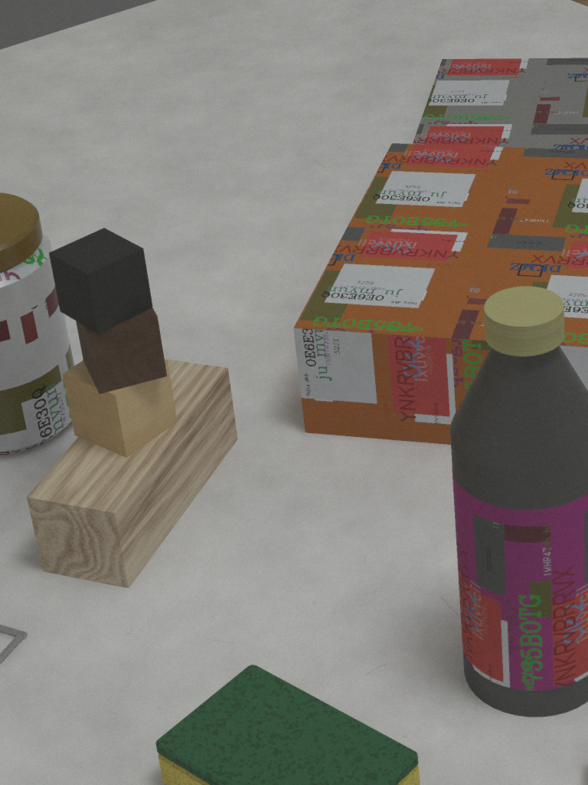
[INFO] distance camera to the cube at column 124, row 353: 83.0 centimetres.
[INFO] pixel column 470, row 36 distance from lens: 137.1 centimetres.
[INFO] true distance pixel column 70, row 321 to the cube at column 124, row 353: 23.8 centimetres.
[INFO] the block at column 119, row 411 distance from viewpoint: 84.0 centimetres.
[INFO] the bottle at column 524, row 512 compared to pixel column 245, row 409, nearer: The bottle at column 524, row 512.
[INFO] depth to pixel column 573, row 293: 90.2 centimetres.
[INFO] measured distance the block at column 119, row 411 to pixel column 573, row 293: 24.1 centimetres.
[INFO] pixel column 70, row 321 camera depth: 106.0 centimetres.
